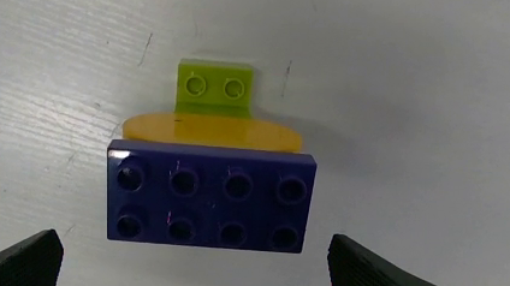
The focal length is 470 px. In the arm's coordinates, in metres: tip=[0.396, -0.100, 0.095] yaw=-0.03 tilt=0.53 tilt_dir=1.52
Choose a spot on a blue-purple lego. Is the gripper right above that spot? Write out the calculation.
Blue-purple lego: pixel (177, 194)
Where the gripper would land: (192, 240)
Gap right in the picture ≈ -0.005 m
Gap up in the picture ≈ 0.017 m
Picture right, in the arm's axes = (cos(yaw), sin(yaw)) = (cos(-0.03), sin(-0.03)) = (1.000, -0.030)
Picture up, in the arm's axes = (-sin(yaw), cos(yaw)) = (0.030, 1.000)
Move = gap right × picture right + gap up × picture up = -0.005 × (1.000, -0.030) + 0.017 × (0.030, 1.000) = (-0.004, 0.017) m
Goal = tip + move = (0.396, -0.100) + (-0.004, 0.017) = (0.392, -0.083) m
Distance to move = √((-0.004)² + 0.017²) = 0.017 m
Lined up (within 0.02 m)? 0.017 < 0.02, so yes
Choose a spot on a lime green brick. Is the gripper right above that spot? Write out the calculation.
Lime green brick: pixel (214, 88)
Where the gripper would land: (192, 240)
Gap right in the picture ≈ 0.007 m
Gap up in the picture ≈ 0.037 m
Picture right, in the arm's axes = (cos(yaw), sin(yaw)) = (cos(-0.03), sin(-0.03)) = (1.000, -0.030)
Picture up, in the arm's axes = (-sin(yaw), cos(yaw)) = (0.030, 1.000)
Move = gap right × picture right + gap up × picture up = 0.007 × (1.000, -0.030) + 0.037 × (0.030, 1.000) = (0.008, 0.037) m
Goal = tip + move = (0.396, -0.100) + (0.008, 0.037) = (0.404, -0.063) m
Distance to move = √(0.008² + 0.037²) = 0.038 m
Lined up (within 0.02 m)? 0.038 ≥ 0.02, so no
